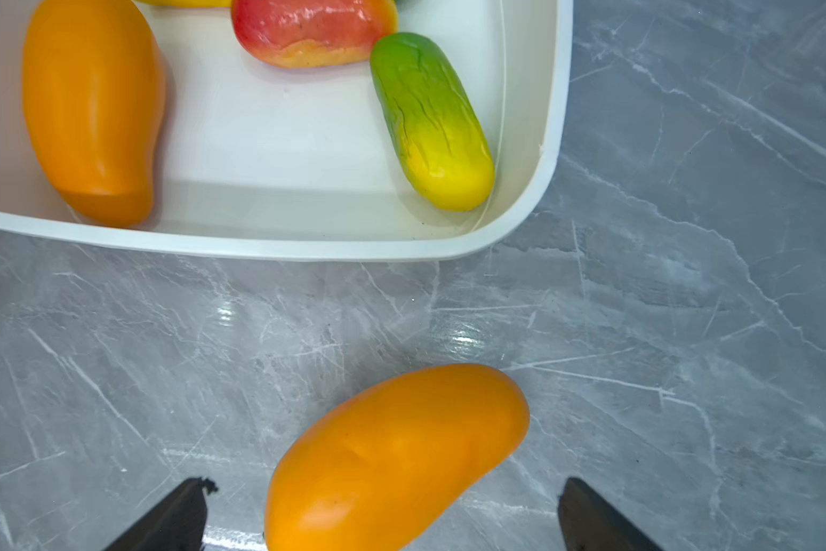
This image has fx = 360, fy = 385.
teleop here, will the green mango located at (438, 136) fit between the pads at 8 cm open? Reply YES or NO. YES
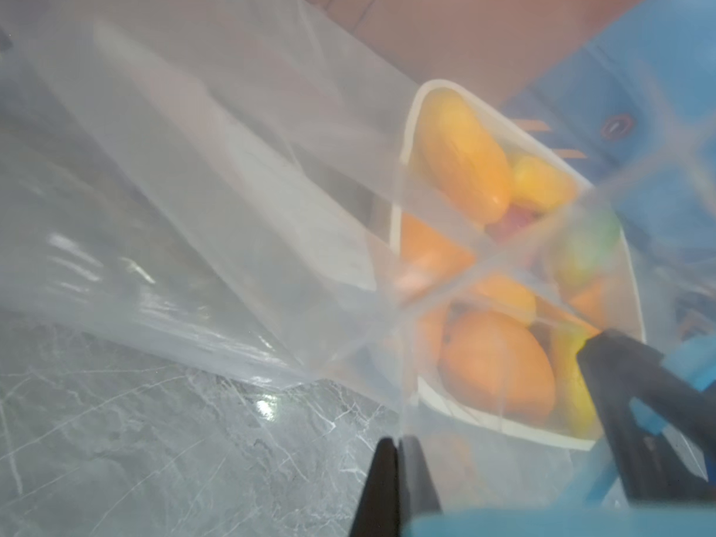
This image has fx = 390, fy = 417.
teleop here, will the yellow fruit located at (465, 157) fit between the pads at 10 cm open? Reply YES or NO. YES
